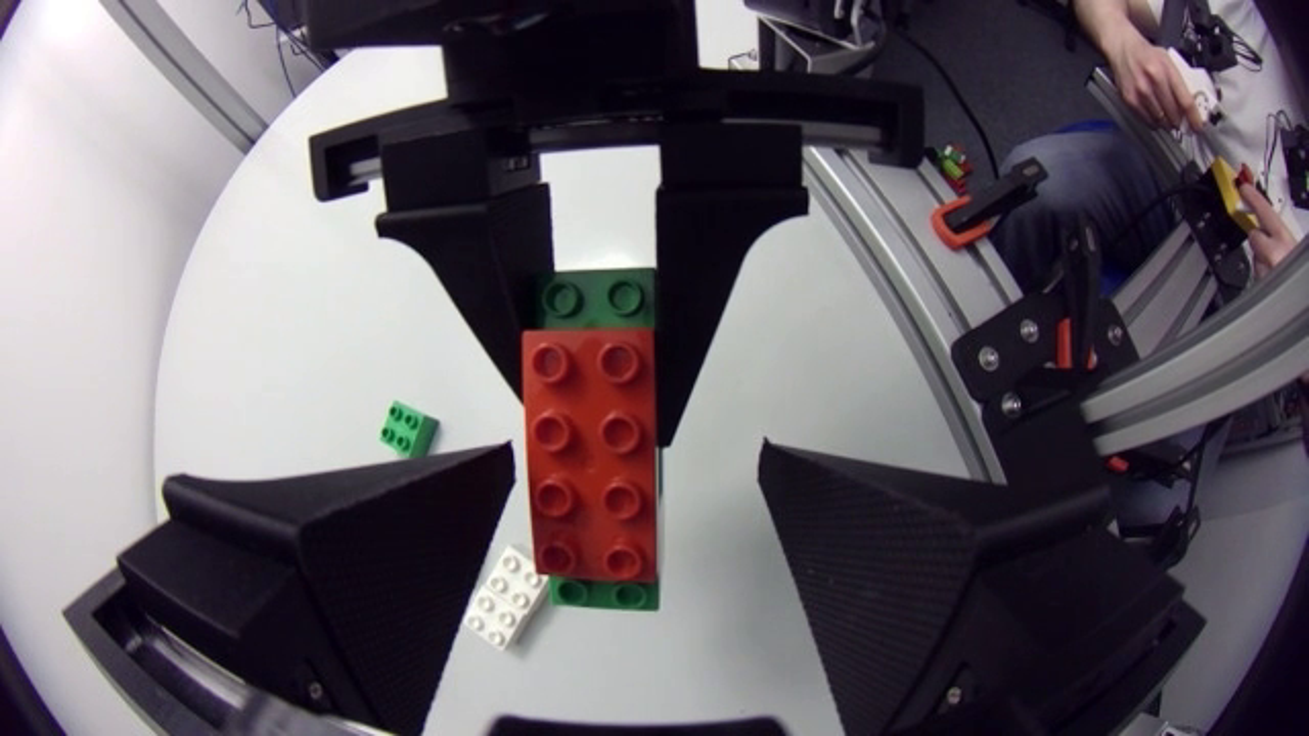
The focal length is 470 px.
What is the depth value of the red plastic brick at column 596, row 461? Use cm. 10.3 cm
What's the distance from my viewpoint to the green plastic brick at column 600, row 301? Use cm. 11.4 cm
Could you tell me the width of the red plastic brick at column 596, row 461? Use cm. 3.0 cm
